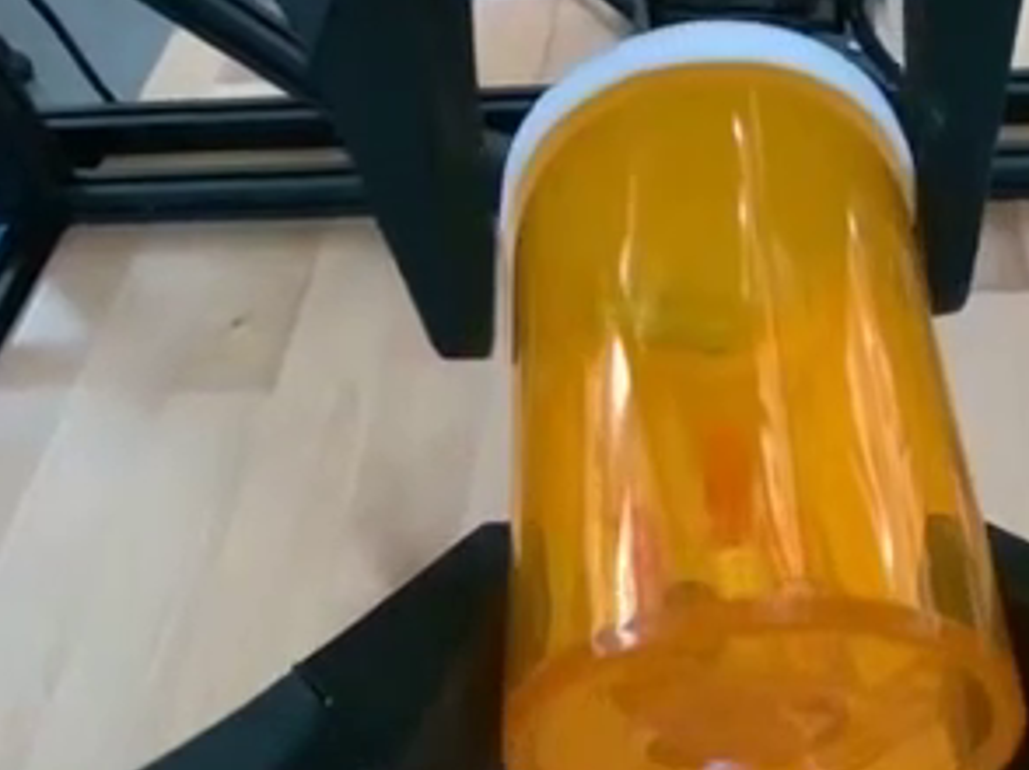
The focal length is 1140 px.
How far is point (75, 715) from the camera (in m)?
0.40
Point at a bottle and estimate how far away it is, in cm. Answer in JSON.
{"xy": [761, 663], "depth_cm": 8.1}
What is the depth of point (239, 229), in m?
0.56
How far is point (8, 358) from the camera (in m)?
0.52
